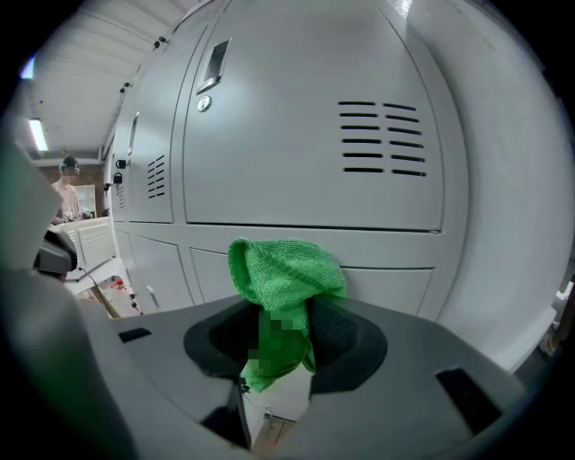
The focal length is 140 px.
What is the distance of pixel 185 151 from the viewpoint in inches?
5.10

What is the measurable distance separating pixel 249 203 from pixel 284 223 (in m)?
0.04

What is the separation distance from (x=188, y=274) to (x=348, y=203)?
0.22 meters

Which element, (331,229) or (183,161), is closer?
(331,229)

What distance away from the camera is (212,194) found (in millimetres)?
127

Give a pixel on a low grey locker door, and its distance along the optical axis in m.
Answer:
(305, 127), 0.092 m

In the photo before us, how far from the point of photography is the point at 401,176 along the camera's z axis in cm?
7.9

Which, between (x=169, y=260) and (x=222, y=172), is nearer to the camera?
(x=222, y=172)

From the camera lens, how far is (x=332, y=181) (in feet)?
0.31

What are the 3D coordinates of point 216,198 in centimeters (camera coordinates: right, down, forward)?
(-7.2, -3.0, 12.6)

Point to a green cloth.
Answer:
(283, 287)

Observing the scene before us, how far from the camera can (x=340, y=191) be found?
9.5 cm

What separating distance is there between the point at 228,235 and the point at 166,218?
125mm

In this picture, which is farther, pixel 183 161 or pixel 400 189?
pixel 183 161

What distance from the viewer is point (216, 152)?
0.12 meters

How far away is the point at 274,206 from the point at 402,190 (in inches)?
3.94

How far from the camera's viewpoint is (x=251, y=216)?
4.67 inches

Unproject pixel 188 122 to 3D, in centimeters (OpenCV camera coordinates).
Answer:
(-12.6, -13.3, 12.2)

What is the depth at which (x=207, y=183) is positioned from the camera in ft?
0.42
